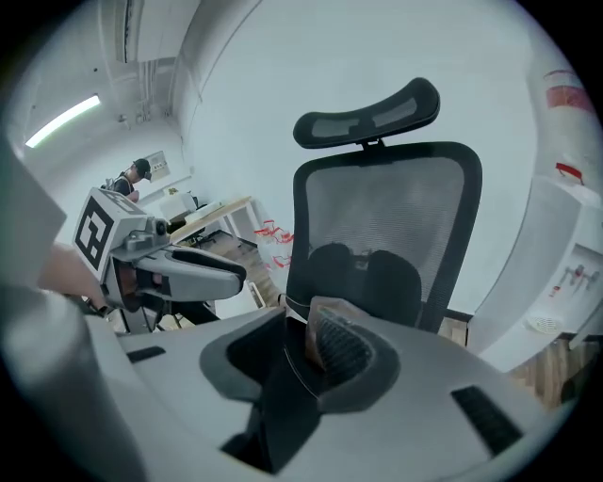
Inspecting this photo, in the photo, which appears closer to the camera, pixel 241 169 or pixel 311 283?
pixel 311 283

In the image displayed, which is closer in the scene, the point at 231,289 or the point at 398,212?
the point at 231,289

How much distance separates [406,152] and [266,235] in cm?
92.8

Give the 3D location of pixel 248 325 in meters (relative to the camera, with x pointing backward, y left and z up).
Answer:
(-0.071, 0.030, -0.048)

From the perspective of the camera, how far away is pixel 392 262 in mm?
283

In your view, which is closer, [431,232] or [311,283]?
[431,232]

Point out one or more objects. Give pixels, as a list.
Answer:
- bag (287, 386)

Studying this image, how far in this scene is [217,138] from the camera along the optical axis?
1177 millimetres

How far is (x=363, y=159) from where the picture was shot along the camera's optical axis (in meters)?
0.348

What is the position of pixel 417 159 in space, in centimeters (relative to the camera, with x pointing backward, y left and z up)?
(-25.2, -27.4, 18.9)

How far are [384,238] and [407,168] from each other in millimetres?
181

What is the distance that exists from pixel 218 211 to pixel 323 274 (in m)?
1.061

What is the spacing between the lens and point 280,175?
89.9 centimetres

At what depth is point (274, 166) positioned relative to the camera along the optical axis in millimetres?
889

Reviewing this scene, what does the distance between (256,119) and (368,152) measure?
869 mm

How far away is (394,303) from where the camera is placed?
0.274 m

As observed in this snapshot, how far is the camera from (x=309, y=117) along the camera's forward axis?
0.335m

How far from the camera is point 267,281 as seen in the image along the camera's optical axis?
55.84 inches
